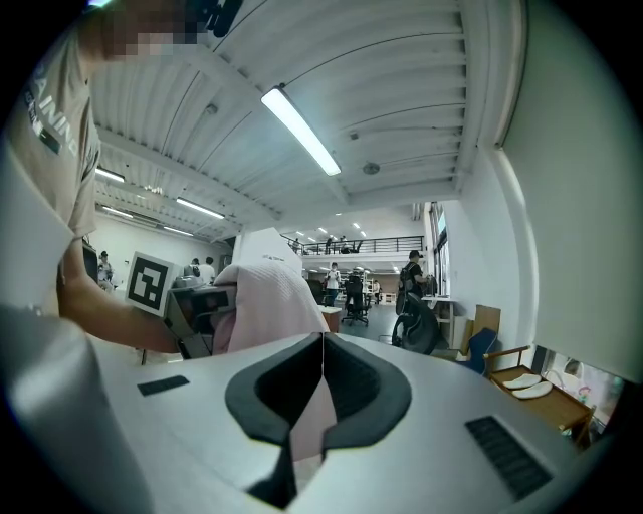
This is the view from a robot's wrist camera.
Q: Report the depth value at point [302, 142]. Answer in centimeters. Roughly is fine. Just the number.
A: 130
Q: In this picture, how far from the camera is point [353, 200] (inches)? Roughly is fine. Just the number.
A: 110
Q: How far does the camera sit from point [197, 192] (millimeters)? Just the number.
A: 2734
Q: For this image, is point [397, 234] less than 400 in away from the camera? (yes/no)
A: yes
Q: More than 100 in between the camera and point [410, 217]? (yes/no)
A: yes
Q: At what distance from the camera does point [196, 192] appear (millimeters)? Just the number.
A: 2720
